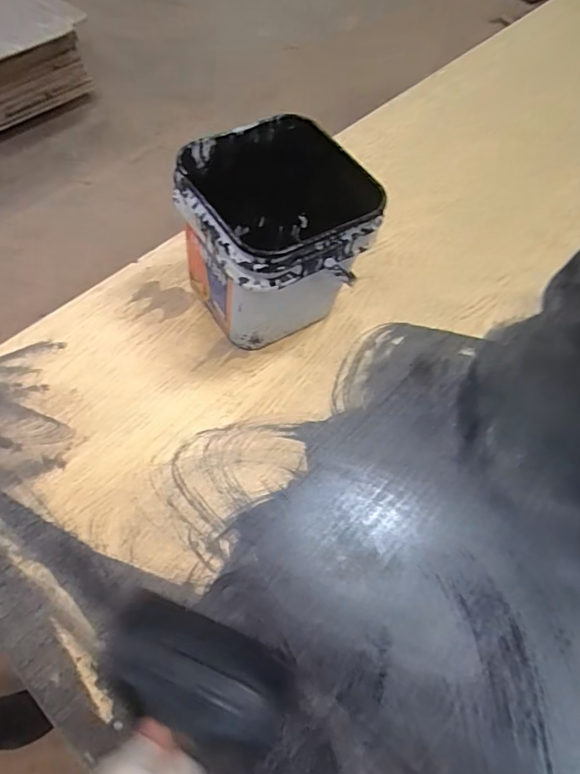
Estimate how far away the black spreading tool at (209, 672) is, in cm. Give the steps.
Edges: (109, 640), (284, 715)
True size parallel to the image plane ~ 18.7 cm
Apparent size = sqrt((284 - 109)**2 + (715 - 640)**2) = 190 px
Focal length ~ 490 px
Distance from the camera = focal length * true size / apparent size = 490 * 18.7 / 190 = 48.2 cm
